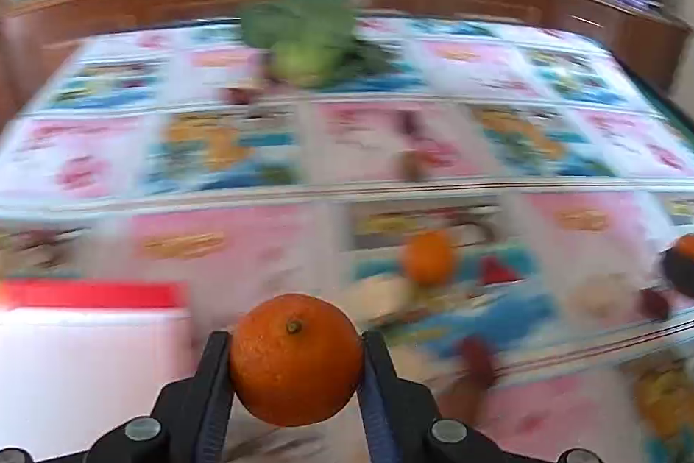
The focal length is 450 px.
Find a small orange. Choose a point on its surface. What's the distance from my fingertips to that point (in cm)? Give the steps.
Where the fingertips would meet: pixel (291, 350), depth ≈ 13.1 cm
Small orange: pixel (430, 256), depth ≈ 23.8 cm
Ahead = object depth − fingertip depth = 23.8 − 13.1 = 10.7 cm
Right of the fingertips ≈ 7.5 cm
Down from the fingertips ≈ -2.2 cm
Total distance = √(ahead² + right² + down²) = √(10.7² + 7.5² + (-2.2)²) = 13.3 cm
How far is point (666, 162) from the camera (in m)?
0.346
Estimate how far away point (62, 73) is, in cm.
48.3
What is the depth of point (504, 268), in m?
0.257
